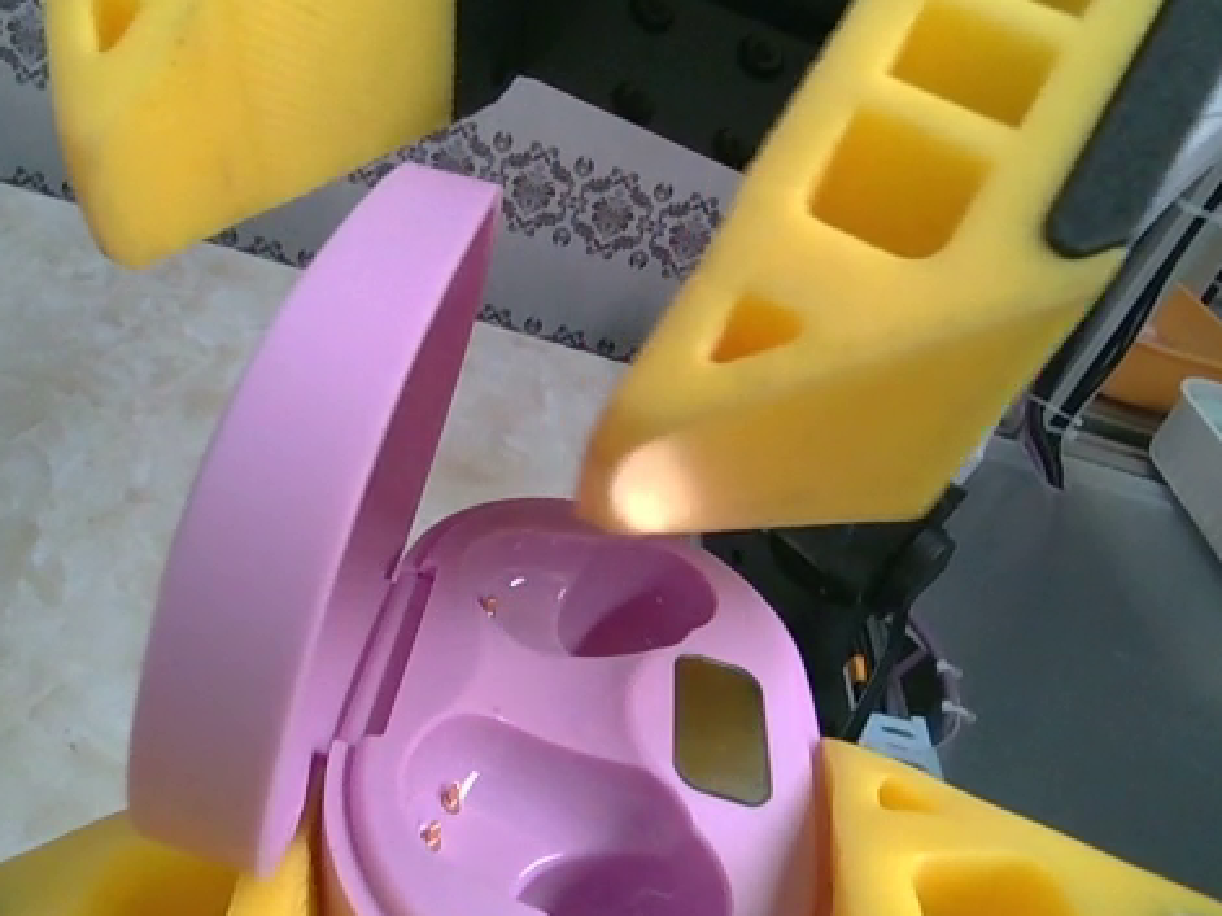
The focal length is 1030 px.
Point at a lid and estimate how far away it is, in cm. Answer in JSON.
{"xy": [302, 509], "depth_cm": 6.0}
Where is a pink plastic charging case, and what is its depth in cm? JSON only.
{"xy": [553, 717], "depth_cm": 8.2}
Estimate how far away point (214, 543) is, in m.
0.060
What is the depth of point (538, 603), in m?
0.100
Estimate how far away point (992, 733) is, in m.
0.536
